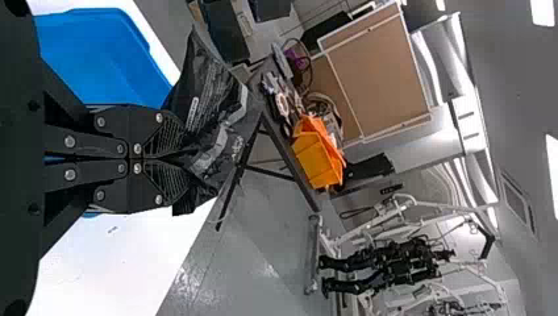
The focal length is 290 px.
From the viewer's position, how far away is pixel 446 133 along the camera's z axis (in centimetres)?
461.4

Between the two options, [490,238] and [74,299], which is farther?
[490,238]

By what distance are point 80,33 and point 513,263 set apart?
285.05 inches

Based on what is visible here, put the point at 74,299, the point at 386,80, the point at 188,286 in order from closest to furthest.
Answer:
1. the point at 74,299
2. the point at 188,286
3. the point at 386,80

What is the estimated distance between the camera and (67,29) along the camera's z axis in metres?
0.433

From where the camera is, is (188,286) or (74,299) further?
(188,286)

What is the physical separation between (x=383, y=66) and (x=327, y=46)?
2.279ft

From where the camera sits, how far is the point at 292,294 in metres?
2.520

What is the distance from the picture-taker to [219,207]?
197.8cm

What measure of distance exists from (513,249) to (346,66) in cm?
481.1

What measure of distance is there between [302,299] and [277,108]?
2.006 m

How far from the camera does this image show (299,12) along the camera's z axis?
4.404m

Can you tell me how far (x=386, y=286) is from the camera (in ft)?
9.727

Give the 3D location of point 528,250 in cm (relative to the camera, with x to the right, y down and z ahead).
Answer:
(401.3, 154.5, 464.8)

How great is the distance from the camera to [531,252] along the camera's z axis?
15.058 feet

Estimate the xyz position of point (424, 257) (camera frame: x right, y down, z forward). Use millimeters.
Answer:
(1330, 952, 2680)

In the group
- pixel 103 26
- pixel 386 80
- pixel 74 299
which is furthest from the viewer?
pixel 386 80

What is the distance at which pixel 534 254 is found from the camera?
14.741 feet

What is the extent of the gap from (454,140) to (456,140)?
0.065 feet

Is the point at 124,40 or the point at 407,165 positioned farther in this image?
the point at 407,165

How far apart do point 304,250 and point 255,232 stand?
0.948m

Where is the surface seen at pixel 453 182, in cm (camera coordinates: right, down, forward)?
(295.2, 44.7, 493.6)

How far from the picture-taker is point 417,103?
135.15 inches
